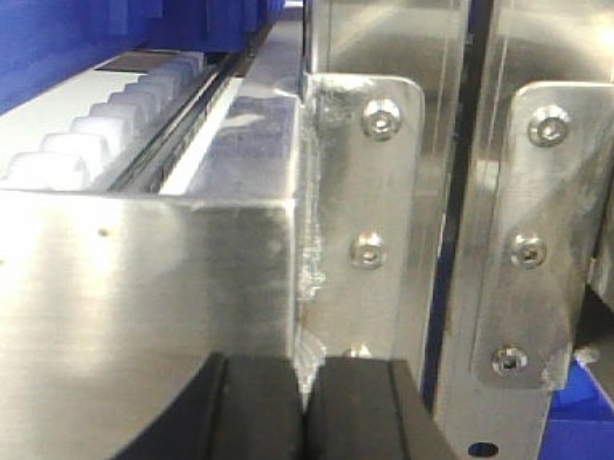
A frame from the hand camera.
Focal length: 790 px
<question>Quick one: depth of the spot at pixel x=319, y=112? No need to be exact. Reply in plain English.</question>
<answer>Around 26 cm.</answer>
<question>Depth-wise, the spot at pixel x=159, y=199 or the spot at pixel x=537, y=233: which comes first? Reply in plain English.</question>
<answer>Closer: the spot at pixel x=159, y=199</answer>
<question>what is the distance from camera to the spot at pixel x=480, y=409 minus the distance to the spot at pixel x=324, y=149
No need to be exact. Reply in plain English.</question>
<answer>The spot at pixel x=480, y=409 is 5 cm farther back.</answer>
<question>At what distance from the camera does the spot at pixel x=262, y=387 appear? No need to be exact. Reply in plain English.</question>
<answer>It's about 10 cm away.</answer>
